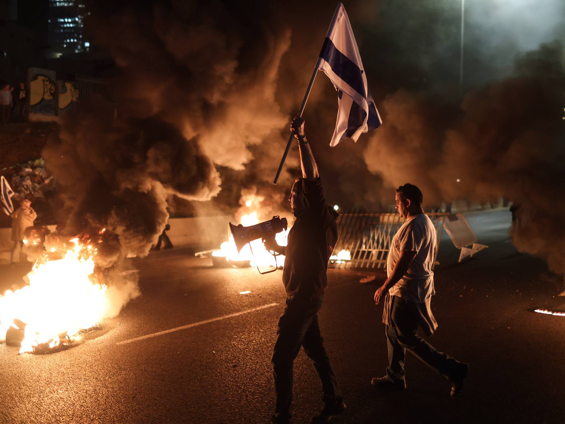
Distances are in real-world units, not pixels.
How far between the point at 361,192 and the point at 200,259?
518cm

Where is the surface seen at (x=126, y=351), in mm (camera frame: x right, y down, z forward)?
(-1679, 1503, 5109)

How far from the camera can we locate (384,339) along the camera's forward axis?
534cm

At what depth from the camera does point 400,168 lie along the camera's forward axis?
1087 centimetres

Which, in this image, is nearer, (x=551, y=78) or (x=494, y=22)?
(x=551, y=78)

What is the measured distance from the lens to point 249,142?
10.8 metres

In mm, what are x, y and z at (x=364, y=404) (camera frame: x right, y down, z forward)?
(651, 1520, 3719)

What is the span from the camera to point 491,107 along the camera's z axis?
8.97 m

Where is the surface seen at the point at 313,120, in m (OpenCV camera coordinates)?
(0.88, -2.59, 13.38)

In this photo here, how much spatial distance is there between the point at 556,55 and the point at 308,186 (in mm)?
7941

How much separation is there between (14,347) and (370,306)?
14.9 feet

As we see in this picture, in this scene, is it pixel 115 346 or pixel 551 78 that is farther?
pixel 551 78

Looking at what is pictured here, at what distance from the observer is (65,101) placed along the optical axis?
1856 cm

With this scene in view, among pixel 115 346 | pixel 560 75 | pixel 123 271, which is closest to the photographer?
pixel 115 346

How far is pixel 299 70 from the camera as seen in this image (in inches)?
462

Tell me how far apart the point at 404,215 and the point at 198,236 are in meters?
11.8

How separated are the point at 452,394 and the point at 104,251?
16.4ft

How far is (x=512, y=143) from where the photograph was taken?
854 cm

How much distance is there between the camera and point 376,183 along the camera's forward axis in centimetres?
1331

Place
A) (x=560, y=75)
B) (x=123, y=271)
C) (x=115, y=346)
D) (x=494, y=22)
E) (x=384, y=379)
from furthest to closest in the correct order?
(x=494, y=22)
(x=123, y=271)
(x=560, y=75)
(x=115, y=346)
(x=384, y=379)

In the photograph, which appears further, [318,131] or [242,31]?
[318,131]

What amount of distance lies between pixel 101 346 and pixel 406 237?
3615mm

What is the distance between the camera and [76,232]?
22.3 ft
